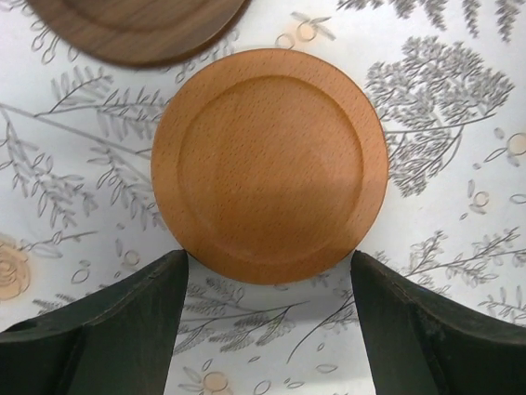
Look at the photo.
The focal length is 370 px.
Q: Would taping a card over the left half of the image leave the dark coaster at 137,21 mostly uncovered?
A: no
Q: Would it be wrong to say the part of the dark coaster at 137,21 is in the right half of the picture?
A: yes
